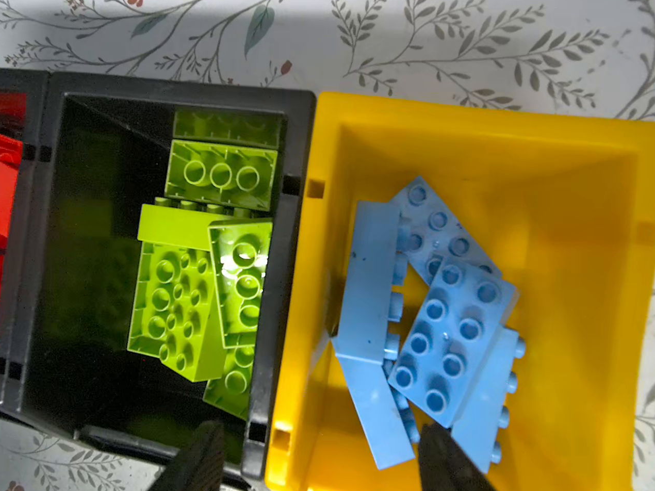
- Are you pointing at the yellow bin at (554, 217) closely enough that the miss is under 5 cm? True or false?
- false
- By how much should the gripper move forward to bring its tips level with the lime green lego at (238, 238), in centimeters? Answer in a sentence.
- The fingertips would draw level with the lime green lego at (238, 238) after a forward move of 9.7 cm.
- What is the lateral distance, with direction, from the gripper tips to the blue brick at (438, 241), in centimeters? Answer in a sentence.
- Laterally, the blue brick at (438, 241) lies away from the gripper tips by 5.6 cm to the right.
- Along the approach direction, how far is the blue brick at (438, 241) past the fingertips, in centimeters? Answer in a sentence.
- Depth-wise, along the approach, the blue brick at (438, 241) lies in front of the fingers by 9.7 cm.
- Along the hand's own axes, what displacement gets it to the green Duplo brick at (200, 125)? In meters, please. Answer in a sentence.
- In the end effector's frame, the offset from the fingertips to the green Duplo brick at (200, 125) is 0.061 m to the left, 0.062 m up and 0.110 m forward.
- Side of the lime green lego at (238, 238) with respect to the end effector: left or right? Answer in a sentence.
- With respect to the fingers, the lime green lego at (238, 238) is located on the left.
